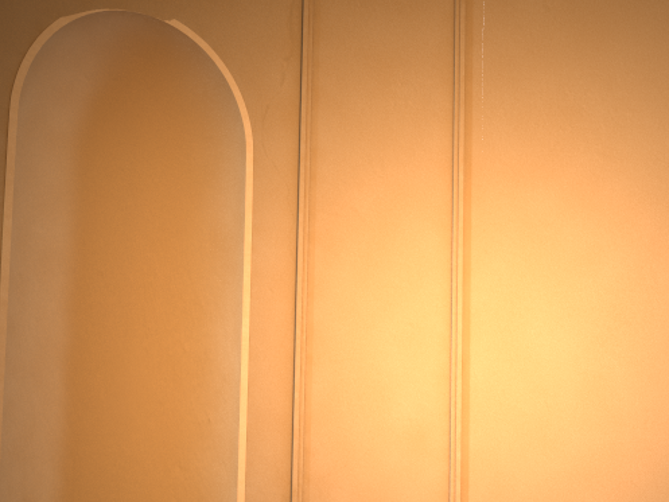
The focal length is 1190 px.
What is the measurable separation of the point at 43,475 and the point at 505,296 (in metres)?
2.03

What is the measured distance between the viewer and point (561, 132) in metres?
5.21

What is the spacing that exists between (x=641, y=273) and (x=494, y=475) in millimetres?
1075

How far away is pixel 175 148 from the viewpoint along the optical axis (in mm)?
5277

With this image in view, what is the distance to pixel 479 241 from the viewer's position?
202 inches

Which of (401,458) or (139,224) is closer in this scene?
(401,458)

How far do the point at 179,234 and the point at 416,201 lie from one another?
1.01 m

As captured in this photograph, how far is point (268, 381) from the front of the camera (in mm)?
4859

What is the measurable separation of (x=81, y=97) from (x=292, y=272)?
1.13 metres

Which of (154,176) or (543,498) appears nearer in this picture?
(543,498)

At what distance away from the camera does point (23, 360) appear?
4.82 meters

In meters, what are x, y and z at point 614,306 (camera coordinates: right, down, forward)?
(1.20, 0.23, 5.04)

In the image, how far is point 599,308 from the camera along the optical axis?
5044mm

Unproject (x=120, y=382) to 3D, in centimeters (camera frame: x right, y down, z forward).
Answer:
(-89, 56, 508)

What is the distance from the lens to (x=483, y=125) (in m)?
5.23

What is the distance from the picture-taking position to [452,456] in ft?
16.1

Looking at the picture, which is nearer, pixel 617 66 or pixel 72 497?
pixel 72 497

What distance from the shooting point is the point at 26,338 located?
4848 millimetres

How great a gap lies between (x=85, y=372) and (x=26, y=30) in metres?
1.36

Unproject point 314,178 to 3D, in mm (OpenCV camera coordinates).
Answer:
(-79, -298, 5073)

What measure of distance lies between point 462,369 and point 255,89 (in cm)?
144
